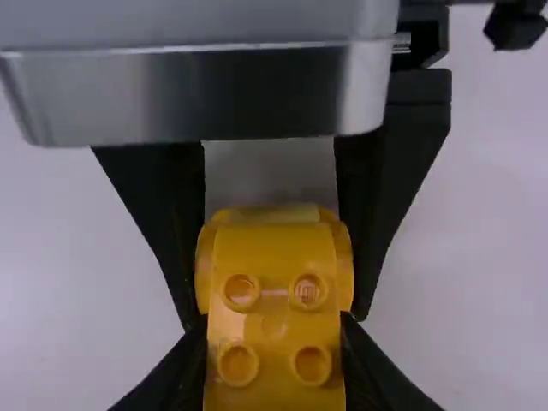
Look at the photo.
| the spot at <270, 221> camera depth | 9.8 cm. |
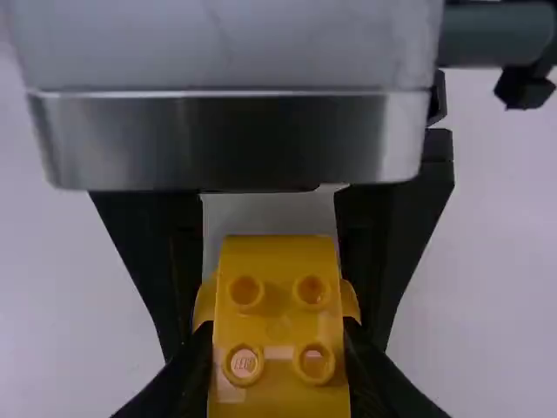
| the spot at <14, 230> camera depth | 17.2 cm. |
